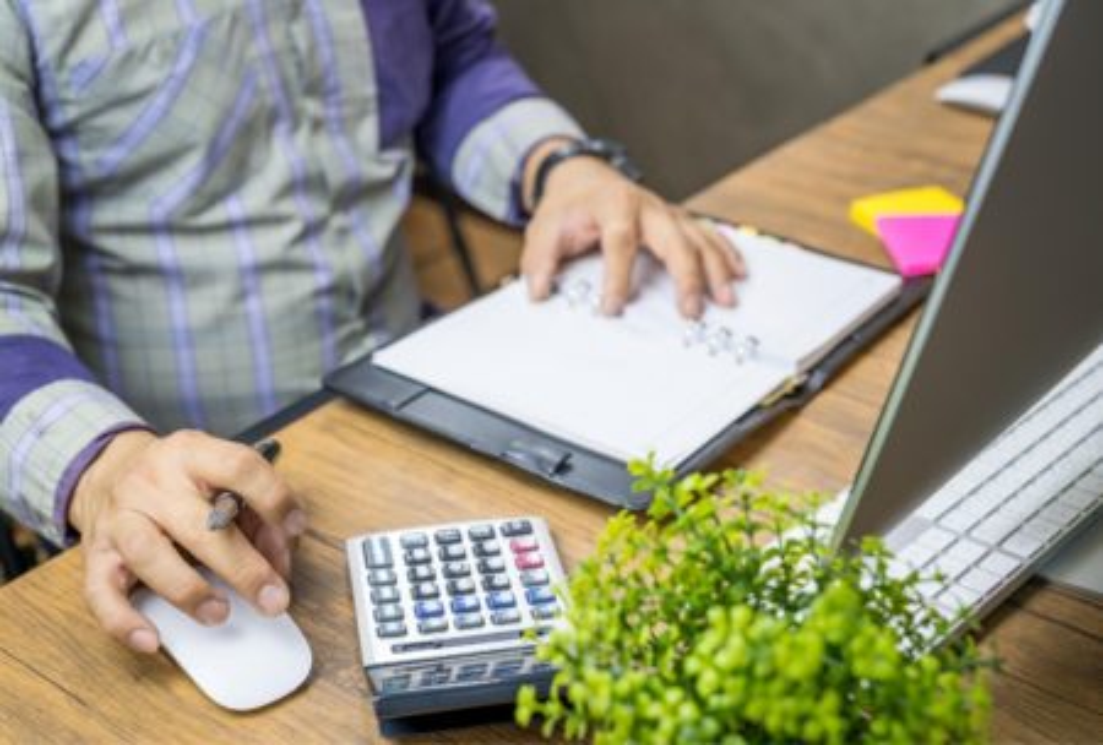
The span of the white computer mouse at 234,650 from edge to edge is 1.9 inches.
Side to side, the width of the calculator is about 4.1 inches.
The width across the black pen works out to 0.5 inches.
